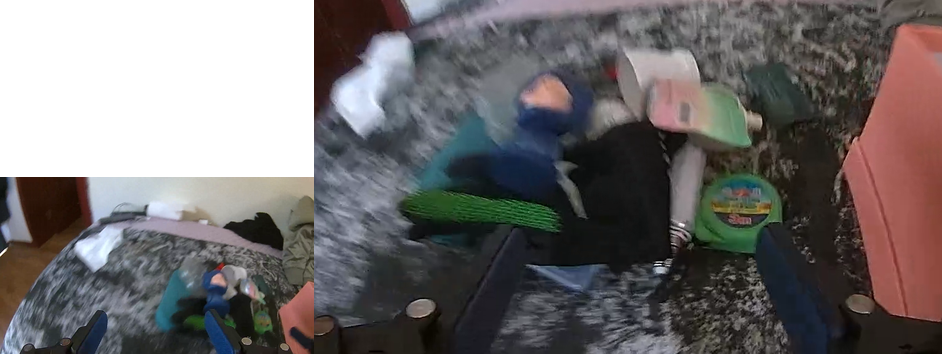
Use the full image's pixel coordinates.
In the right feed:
> For the round green tin located at (x=739, y=204), is its width over 80 mm? (yes/no)
no
> What distance separates the round green tin located at (x=739, y=204) from the camera? Give it in millimeters.
I'd estimate 246 mm.
> When you look at this photo, can you tell me which of the two, the blue doll located at (x=551, y=107) or the green cuff located at (x=484, y=211), is positioned farther away from the camera that took it?
The blue doll is farther.
